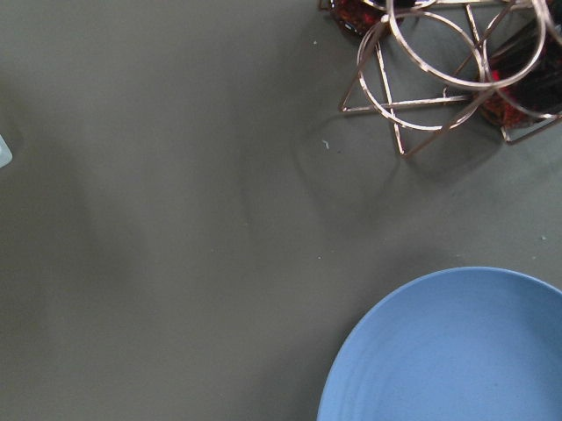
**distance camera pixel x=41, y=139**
Roughly 0.294m.

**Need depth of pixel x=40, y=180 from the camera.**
Roughly 0.289m.

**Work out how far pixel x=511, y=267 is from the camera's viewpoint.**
Roughly 0.313m.

